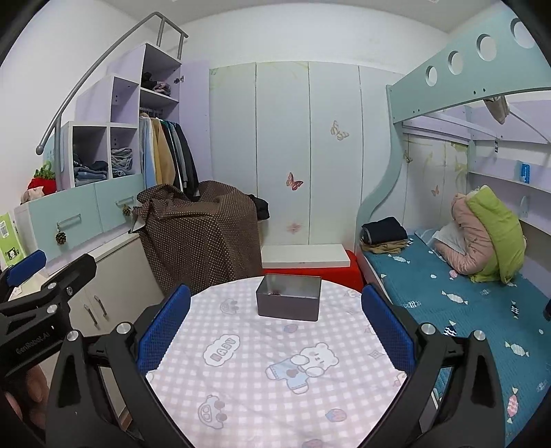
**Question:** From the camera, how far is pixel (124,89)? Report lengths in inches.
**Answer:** 33.1

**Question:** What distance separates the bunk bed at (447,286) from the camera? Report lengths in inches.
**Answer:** 33.3

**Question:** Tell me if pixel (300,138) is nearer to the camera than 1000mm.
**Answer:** No

